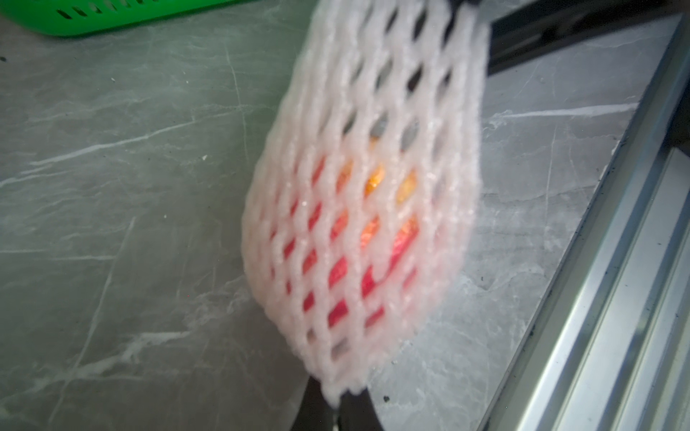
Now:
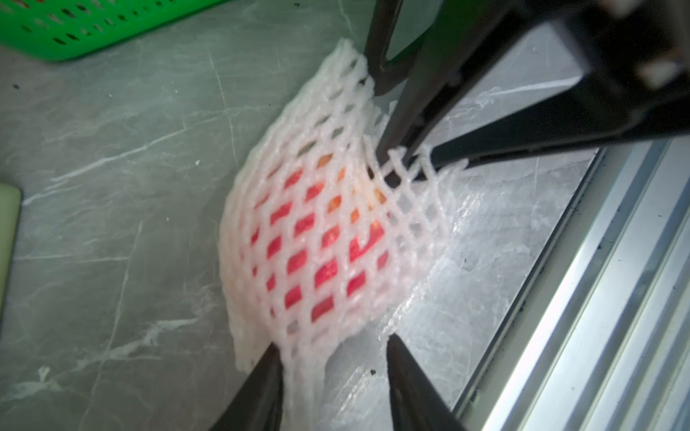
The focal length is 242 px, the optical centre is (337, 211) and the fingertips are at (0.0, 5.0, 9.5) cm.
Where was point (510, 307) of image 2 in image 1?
[526, 330]
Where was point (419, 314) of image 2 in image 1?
[436, 334]
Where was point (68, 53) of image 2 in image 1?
[70, 29]
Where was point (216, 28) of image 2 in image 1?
[236, 25]
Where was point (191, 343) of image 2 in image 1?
[180, 361]
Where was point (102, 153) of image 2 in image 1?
[97, 139]
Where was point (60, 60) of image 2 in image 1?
[59, 36]
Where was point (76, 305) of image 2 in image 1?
[43, 310]
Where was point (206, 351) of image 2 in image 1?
[198, 371]
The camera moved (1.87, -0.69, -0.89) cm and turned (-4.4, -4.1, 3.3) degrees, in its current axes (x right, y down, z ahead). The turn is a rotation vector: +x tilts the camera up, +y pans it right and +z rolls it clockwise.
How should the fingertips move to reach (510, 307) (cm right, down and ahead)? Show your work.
Same point in image 1: (526, 330)
Lens distortion: small
Corrected for the turn = (526, 330) rotated by (4.4, 4.1, -3.3) degrees = (555, 302)
Disparity in x = 555 - 510 = 45 px
Pixels from centre = 555 - 337 = 218 px
Depth = (focal length × move right - pixels from centre × move ahead) / disparity = (242 × 1.87 - 218 × (-0.89)) / 45 = (452.54 - (-194.02)) / 45 = 646.56 / 45 = 14.4 cm
Right of the camera ≈ 10.4 cm
Down from the camera ≈ 5.4 cm
From the fingertips = (right, down, depth) - fingertips = (10.4, 5.4, 14.4) - (0.0, 5.0, 9.5) = (10.4, 0.4, 4.9) cm
Between the fingers? no
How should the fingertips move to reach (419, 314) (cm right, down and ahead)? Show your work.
Same point in image 1: (436, 334)
Lens distortion: small
Corrected for the turn = (436, 334) rotated by (4.4, 4.1, -3.3) degrees = (459, 309)
Disparity in x = 459 - 419 = 40 px
Pixels from centre = 459 - 337 = 122 px
Depth = (focal length × move right - pixels from centre × move ahead) / disparity = (242 × 1.87 - 122 × (-0.89)) / 40 = (452.54 - (-108.58)) / 40 = 561.12 / 40 = 14.0 cm
Right of the camera ≈ 4.8 cm
Down from the camera ≈ 5.6 cm
From the fingertips = (right, down, depth) - fingertips = (4.8, 5.6, 14.0) - (0.0, 5.0, 9.5) = (4.8, 0.6, 4.5) cm
Between the fingers? no
